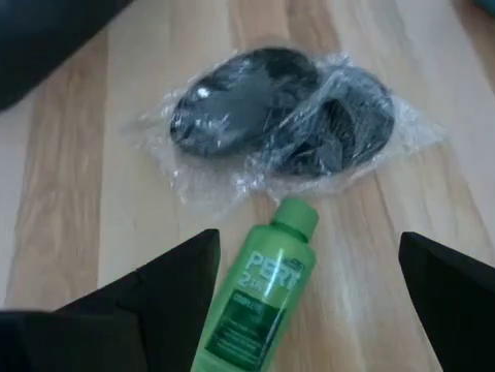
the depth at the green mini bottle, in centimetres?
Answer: I'd estimate 15.1 cm.
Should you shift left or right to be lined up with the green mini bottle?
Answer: I'd say left.
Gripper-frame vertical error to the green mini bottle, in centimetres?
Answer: Just 4.6 cm down.
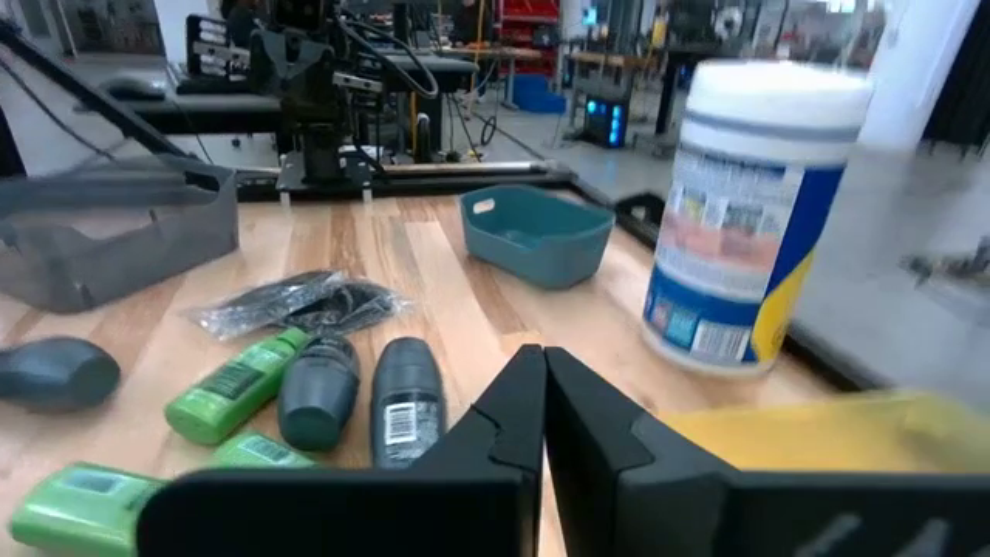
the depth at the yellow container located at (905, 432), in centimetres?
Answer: I'd estimate 26.5 cm.
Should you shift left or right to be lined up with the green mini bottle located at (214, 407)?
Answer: I'd say left.
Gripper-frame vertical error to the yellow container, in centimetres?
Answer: Just 11.2 cm down.
